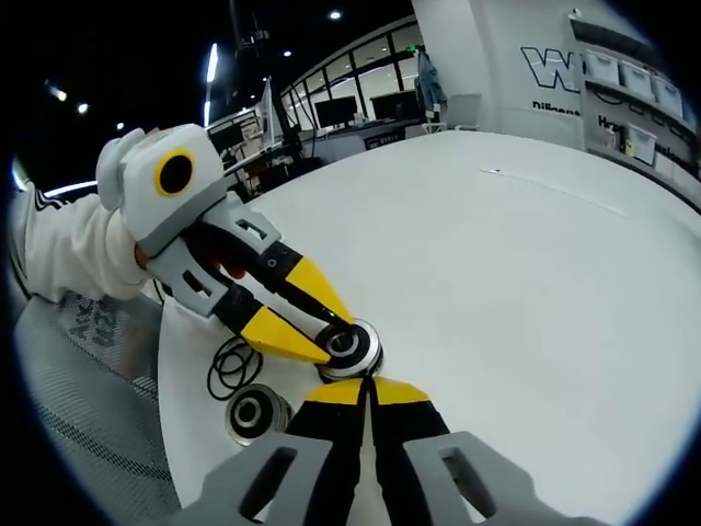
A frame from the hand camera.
How much greater is the camera distance to pixel <333, 129> than to the wheel seen at <352, 346>? Use m. -> about 2.223 metres
Tell me which of pixel <357, 126> and pixel <552, 224> sits nearer to the lens. -> pixel <552, 224>
What is the direct line distance between pixel <357, 126> and pixel <378, 253>? Use m. -> about 2.365 metres
